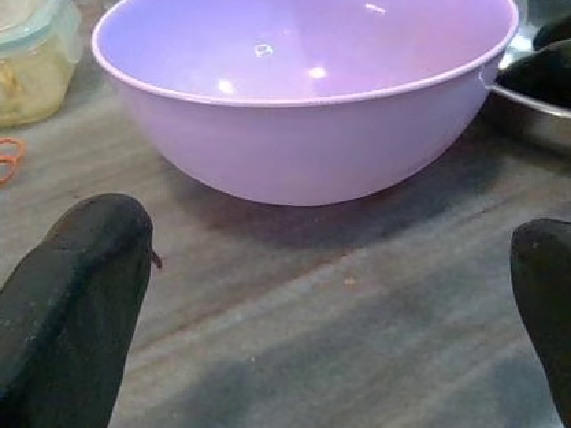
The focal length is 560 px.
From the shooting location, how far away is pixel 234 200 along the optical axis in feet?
0.671

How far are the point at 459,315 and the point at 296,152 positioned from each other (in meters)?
0.064

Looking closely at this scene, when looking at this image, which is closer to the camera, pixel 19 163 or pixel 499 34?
pixel 499 34

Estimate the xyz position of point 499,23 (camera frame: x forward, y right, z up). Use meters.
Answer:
(0.189, 0.074, 0.066)

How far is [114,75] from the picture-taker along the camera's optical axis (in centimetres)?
16.3

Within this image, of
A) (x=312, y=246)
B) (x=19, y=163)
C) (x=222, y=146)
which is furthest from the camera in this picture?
(x=19, y=163)

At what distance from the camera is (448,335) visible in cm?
15.0

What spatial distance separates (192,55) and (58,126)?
7.9 cm

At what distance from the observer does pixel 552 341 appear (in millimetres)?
87

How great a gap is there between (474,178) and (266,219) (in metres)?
0.078

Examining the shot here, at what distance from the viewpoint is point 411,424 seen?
5.20 inches

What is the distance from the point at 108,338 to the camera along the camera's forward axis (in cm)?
7.9

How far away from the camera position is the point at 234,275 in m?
0.175

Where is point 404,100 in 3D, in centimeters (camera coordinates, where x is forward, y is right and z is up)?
(14.0, 3.0, 2.9)

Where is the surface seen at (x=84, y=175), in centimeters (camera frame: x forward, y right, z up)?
(22.7, -8.2, 1.6)

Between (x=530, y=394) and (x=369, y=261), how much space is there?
0.194 ft

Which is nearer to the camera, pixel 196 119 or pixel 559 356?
pixel 559 356

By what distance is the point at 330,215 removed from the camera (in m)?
0.194

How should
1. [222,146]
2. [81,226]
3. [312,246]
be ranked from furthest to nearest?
1. [312,246]
2. [222,146]
3. [81,226]

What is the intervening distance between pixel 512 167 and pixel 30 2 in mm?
239

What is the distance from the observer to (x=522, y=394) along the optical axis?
13.5 centimetres

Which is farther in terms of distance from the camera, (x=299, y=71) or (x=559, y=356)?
(x=299, y=71)

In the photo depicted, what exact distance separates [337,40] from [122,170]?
0.359ft
